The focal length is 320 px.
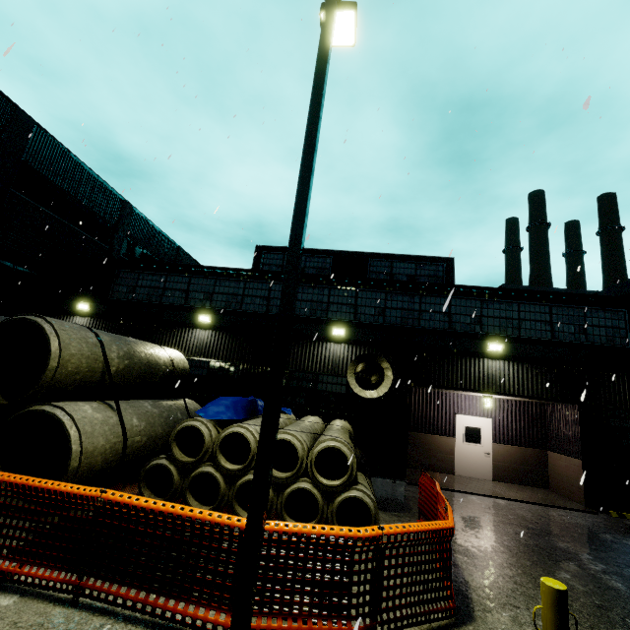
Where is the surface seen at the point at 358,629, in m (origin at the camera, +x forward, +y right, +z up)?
(3.65, 0.51, -3.64)

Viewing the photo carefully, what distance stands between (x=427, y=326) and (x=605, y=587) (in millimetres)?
8605

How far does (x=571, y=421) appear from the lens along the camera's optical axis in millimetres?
11906

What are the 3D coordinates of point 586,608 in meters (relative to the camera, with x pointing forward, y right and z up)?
(5.05, 4.35, -4.71)

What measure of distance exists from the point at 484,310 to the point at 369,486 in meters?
9.33

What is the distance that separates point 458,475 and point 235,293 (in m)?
12.4

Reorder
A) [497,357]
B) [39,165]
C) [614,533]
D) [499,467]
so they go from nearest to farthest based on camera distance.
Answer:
[614,533]
[497,357]
[499,467]
[39,165]

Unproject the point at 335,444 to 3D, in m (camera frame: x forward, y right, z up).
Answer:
(6.84, 0.44, -2.81)

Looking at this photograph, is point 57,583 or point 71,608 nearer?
point 71,608

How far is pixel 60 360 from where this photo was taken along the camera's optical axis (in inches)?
258

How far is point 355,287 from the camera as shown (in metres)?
13.7

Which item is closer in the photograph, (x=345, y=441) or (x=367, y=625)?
(x=367, y=625)

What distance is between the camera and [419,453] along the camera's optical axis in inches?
537

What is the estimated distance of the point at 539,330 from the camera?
12562 mm

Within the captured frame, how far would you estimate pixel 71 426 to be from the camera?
20.1 feet

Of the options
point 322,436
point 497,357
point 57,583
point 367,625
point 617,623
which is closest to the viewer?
point 367,625

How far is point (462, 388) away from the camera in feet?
38.6

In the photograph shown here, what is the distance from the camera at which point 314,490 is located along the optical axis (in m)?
6.68

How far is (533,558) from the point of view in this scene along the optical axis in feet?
21.6

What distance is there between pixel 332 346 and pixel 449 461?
7020 millimetres

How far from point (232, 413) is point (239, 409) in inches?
11.7

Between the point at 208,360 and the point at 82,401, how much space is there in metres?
6.23

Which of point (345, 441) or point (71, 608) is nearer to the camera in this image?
point (71, 608)
